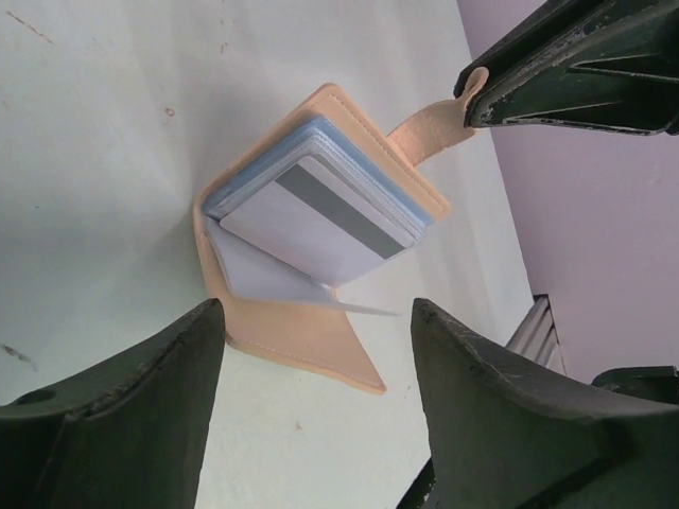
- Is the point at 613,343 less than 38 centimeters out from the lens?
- Nope.
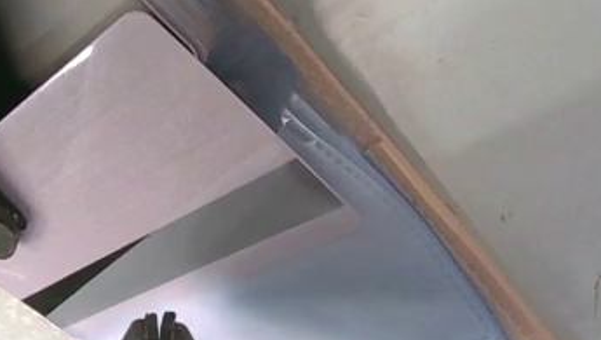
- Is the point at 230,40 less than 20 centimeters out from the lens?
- Yep.
